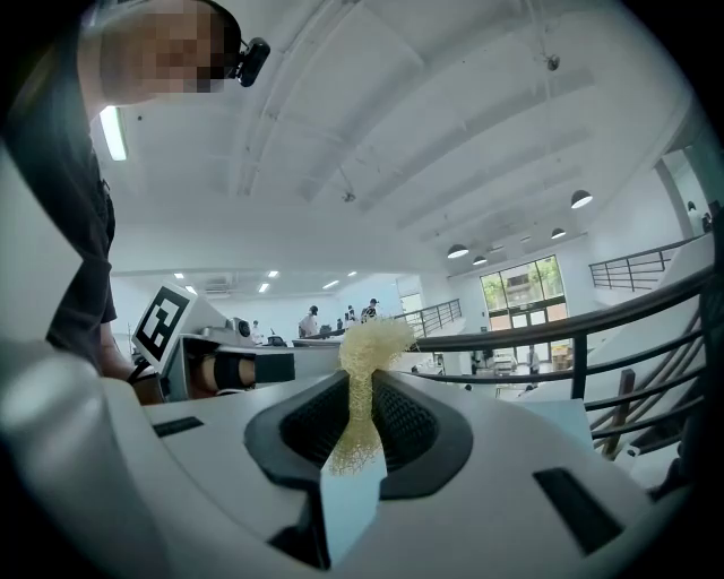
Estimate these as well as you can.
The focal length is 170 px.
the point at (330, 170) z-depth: 8 ft
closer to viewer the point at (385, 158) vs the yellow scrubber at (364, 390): The yellow scrubber at (364, 390)
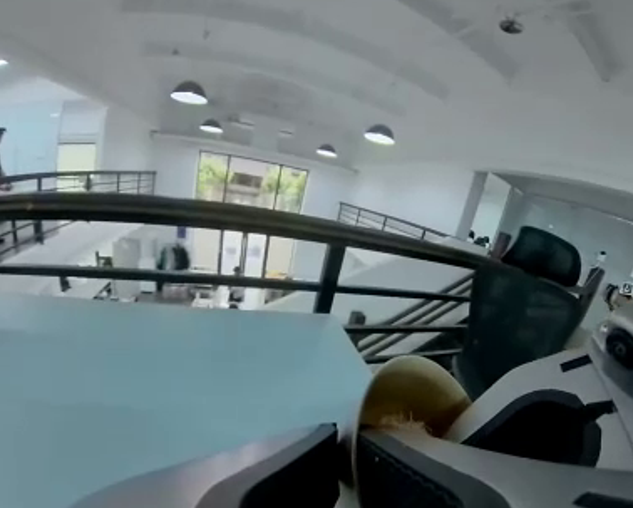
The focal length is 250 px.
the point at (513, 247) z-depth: 3 ft
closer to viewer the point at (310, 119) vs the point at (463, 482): The point at (463, 482)
